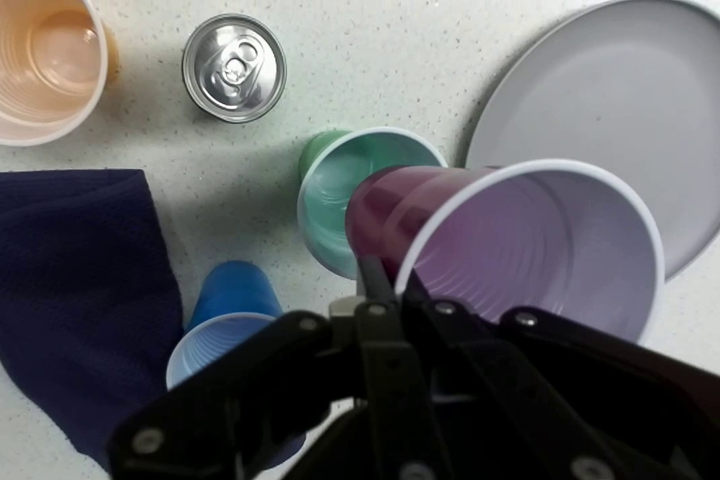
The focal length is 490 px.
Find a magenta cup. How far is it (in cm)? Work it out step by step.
Pixel: (527, 233)
Opposite edges: (347, 212), (662, 260)
Size in pixels = sqrt((662 - 347)^2 + (260 - 212)^2) = 319 px
True size ≈ 12.9 cm
Distance = focal length * true size / size in pixels = 490 * 12.9 / 319 = 19.8 cm
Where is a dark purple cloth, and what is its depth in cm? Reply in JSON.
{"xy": [47, 256], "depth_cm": 36.4}
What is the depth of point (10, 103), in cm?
27.9
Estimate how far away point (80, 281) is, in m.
0.374
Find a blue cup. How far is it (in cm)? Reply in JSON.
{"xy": [235, 289], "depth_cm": 33.7}
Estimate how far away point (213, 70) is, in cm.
25.8
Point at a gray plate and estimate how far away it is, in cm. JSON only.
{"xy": [604, 101], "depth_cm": 39.5}
